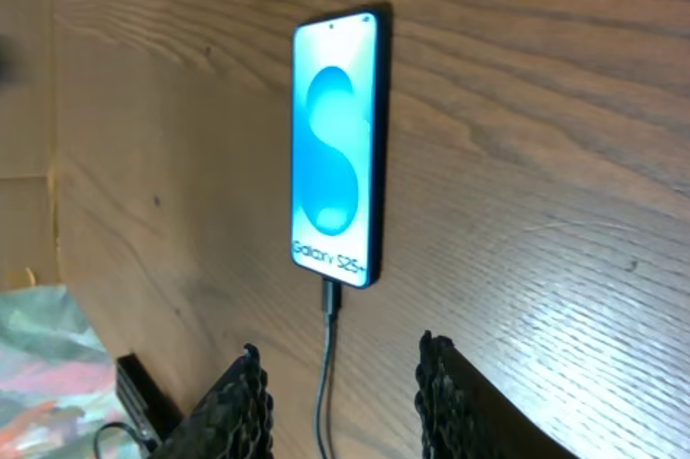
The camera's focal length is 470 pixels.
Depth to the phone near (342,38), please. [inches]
approx. 10.5 in
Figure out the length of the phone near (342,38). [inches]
approx. 6.2 in
